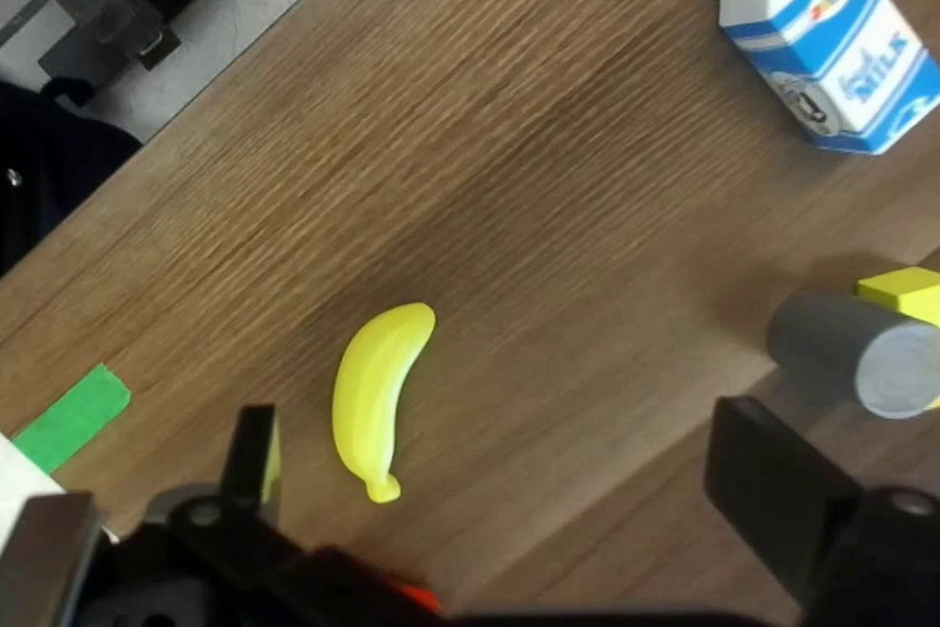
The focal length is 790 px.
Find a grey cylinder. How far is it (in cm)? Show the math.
Location: (862, 354)
Edge pixels: (843, 399), (876, 305)
Size in the image = √((876 − 843)² + (399 − 305)²) = 100 px
Physical size ≈ 4.5 cm
Depth = focal length × physical size ÷ size in the image = 790 × 4.5 ÷ 100 = 35.5 cm
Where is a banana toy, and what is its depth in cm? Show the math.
Location: (381, 352)
Edge pixels: (359, 477), (394, 307)
Size in the image = √((394 − 359)² + (477 − 307)²) = 174 px
Physical size ≈ 8.2 cm
Depth = focal length × physical size ÷ size in the image = 790 × 8.2 ÷ 174 = 37.2 cm
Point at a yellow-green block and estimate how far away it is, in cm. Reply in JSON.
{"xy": [921, 292], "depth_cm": 35.8}
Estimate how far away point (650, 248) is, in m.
0.38
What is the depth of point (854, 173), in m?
0.38
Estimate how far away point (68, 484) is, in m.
0.39
